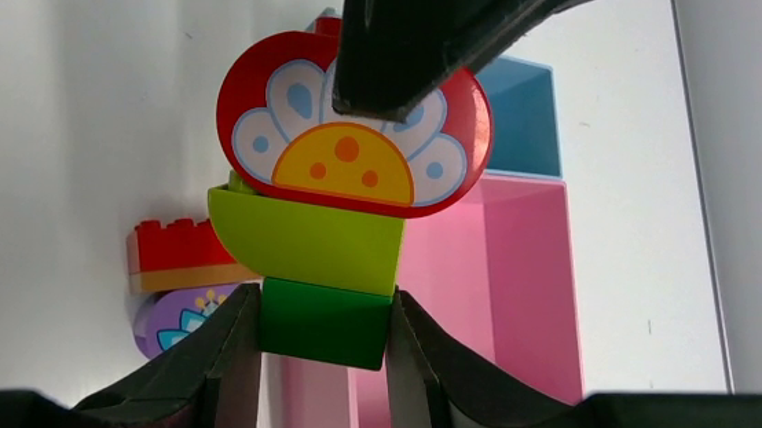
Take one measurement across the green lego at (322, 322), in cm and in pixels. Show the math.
Actual size ≈ 1.8 cm
Opposite edges: (317, 359), (328, 287)
Apparent size = √((328 − 317)² + (359 − 287)²) = 73 px
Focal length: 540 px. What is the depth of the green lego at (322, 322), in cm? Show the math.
Distance = focal length × actual size ÷ apparent size = 540 × 1.8 ÷ 73 = 13.3 cm
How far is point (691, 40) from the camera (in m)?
0.62
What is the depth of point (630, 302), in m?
0.47
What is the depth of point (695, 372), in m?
0.51
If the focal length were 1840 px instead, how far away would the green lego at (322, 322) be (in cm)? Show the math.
Distance = focal length × actual size ÷ apparent size = 1840 × 1.8 ÷ 73 = 45.4 cm
